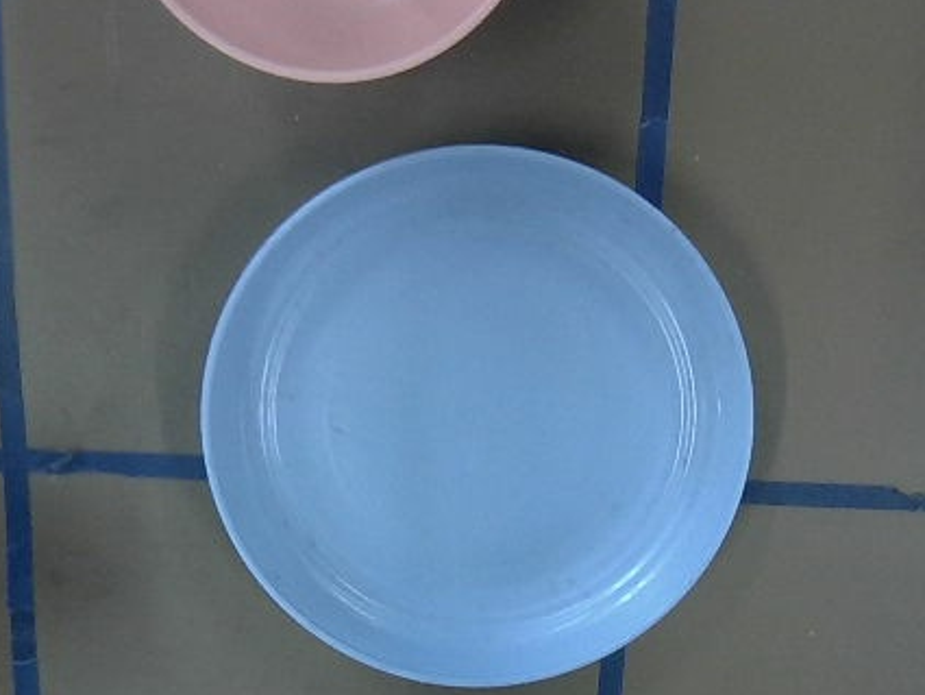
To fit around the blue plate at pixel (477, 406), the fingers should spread 8 inches.
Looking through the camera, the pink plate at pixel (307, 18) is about 13 inches away.
